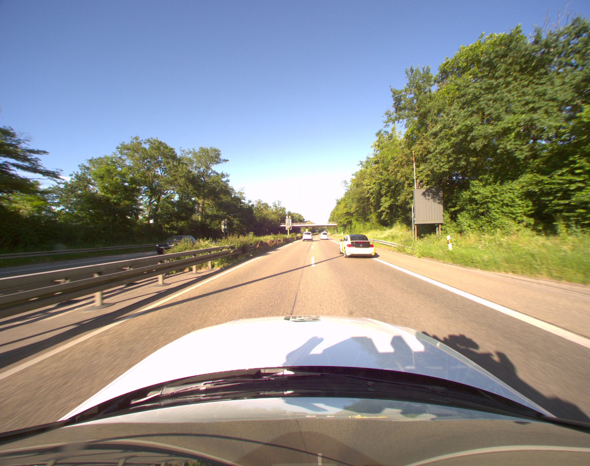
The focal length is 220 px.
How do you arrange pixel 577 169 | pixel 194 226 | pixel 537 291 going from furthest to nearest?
pixel 194 226 → pixel 577 169 → pixel 537 291

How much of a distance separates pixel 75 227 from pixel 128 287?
2229cm

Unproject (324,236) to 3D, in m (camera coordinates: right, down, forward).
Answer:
(5.81, 1.18, 50.71)

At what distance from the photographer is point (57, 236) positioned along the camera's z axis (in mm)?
18938

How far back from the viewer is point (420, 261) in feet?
38.2

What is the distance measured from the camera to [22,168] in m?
15.5

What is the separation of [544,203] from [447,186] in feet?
35.1

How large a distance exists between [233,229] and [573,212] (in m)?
61.0

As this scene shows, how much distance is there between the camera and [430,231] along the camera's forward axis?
19444 mm

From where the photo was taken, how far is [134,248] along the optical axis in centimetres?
2277

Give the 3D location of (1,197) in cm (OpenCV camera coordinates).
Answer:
(-2266, -255, 1678)

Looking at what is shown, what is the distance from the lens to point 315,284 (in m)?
6.56

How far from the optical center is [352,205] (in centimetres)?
4773

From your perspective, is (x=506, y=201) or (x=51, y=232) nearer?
(x=506, y=201)

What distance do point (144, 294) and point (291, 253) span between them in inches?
459

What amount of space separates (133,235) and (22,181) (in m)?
13.4

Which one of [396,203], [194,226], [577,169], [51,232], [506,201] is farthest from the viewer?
[194,226]

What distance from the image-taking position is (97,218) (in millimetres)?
22832

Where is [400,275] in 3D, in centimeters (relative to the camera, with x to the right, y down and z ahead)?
(366, 155, 795)

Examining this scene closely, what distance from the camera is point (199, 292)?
575 centimetres

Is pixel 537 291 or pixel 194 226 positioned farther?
pixel 194 226

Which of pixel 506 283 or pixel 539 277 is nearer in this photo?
pixel 506 283

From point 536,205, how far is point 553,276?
704 cm
